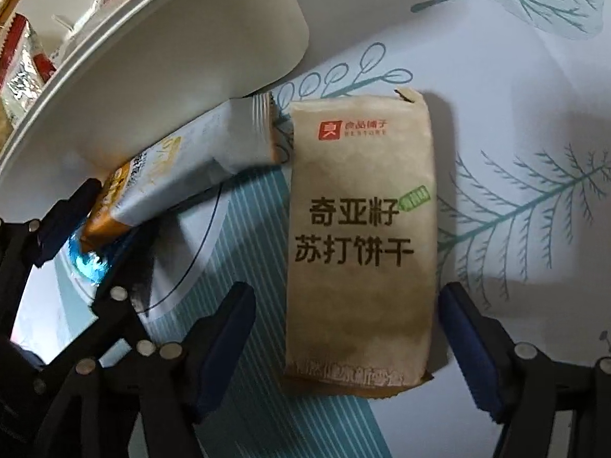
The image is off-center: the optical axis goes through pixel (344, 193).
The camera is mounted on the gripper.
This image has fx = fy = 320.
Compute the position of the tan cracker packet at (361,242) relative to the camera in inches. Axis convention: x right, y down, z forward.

0.2, 0.6, 4.6

